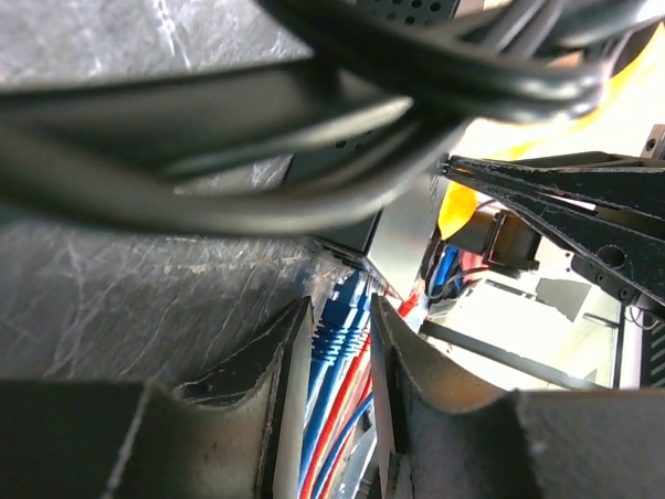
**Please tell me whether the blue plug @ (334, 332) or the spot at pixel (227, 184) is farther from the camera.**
the blue plug @ (334, 332)

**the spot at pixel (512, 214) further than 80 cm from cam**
no

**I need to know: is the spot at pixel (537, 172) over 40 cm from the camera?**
no

